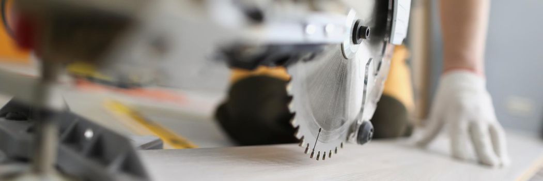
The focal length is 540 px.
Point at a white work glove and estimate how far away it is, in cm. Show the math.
Position in the image: (466, 119)
Edge pixels: (441, 76), (494, 166)
Apparent size = sqrt((494 - 441)^2 + (166 - 76)^2) = 104 px
Physical size: about 19.6 cm
Depth = focal length * physical size / apparent size = 540 * 19.6 / 104 = 101.8 cm
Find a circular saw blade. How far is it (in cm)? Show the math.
Position in the image: (334, 91)
Edge pixels: (303, 146), (373, 20)
Apparent size = sqrt((373 - 303)^2 + (146 - 20)^2) = 144 px
Physical size: about 17.9 cm
Depth = focal length * physical size / apparent size = 540 * 17.9 / 144 = 67.1 cm
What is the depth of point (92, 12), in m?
0.391
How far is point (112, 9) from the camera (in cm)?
39.0
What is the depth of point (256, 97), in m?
1.184
